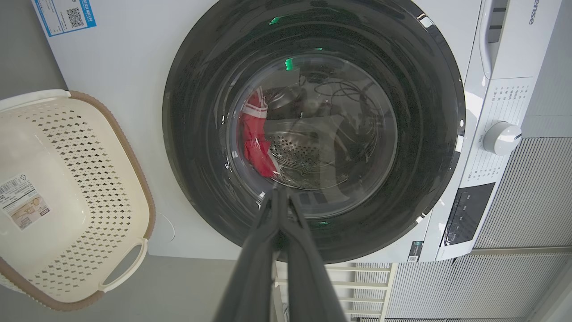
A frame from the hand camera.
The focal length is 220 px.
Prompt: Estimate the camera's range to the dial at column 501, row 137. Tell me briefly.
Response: 33.3 centimeters, roughly.

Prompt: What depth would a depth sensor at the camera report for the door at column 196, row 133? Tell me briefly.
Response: About 35.8 centimeters.

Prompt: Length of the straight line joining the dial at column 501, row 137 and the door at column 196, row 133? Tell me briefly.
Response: About 48.4 centimeters.

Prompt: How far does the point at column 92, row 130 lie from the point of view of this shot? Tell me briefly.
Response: Close to 37.3 centimeters.

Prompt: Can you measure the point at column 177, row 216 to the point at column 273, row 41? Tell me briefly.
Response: roughly 42.6 centimeters

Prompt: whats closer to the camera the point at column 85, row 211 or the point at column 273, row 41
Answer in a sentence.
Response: The point at column 273, row 41 is in front.

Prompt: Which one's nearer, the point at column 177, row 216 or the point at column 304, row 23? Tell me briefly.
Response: the point at column 304, row 23

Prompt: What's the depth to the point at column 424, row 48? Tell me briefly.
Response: Roughly 27.0 centimeters from the viewpoint.

